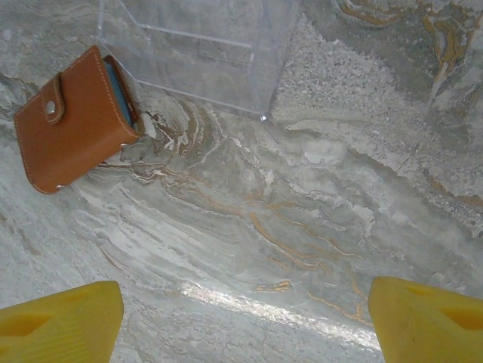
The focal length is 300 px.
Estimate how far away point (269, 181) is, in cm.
19.0
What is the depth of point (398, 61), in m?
0.16
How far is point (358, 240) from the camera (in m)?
0.17
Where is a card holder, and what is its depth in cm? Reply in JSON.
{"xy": [83, 116], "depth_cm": 21.2}
